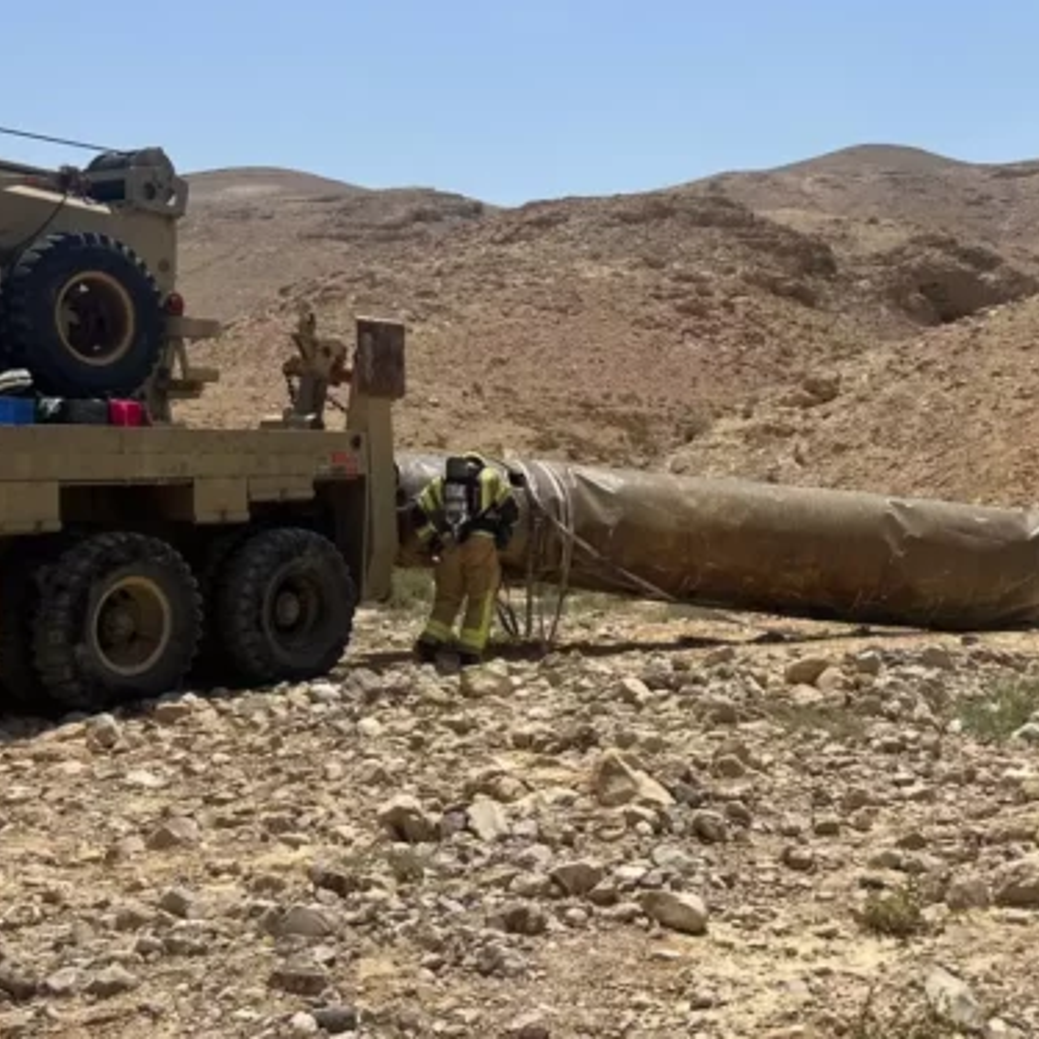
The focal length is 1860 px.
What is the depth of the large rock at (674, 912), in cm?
546.5
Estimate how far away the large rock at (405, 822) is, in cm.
643.4
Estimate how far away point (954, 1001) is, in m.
4.72
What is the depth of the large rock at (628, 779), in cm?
701.2
